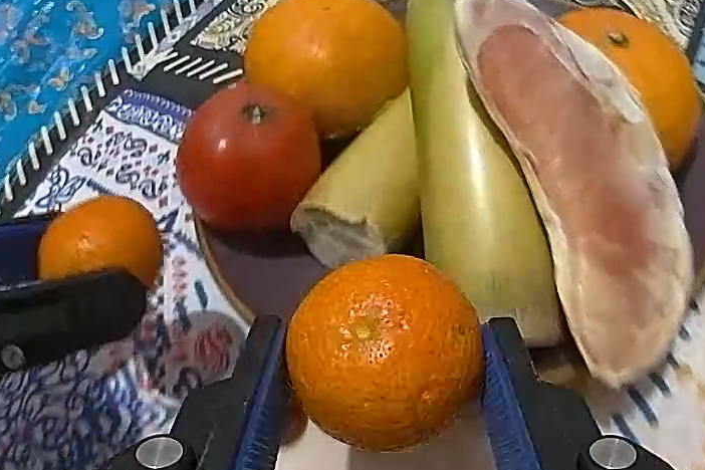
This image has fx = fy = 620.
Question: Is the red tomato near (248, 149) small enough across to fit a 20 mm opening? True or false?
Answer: false

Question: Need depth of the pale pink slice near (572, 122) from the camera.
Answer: 152 mm

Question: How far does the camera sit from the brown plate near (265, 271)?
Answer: 201 mm

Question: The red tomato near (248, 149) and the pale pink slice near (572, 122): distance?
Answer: 95 mm

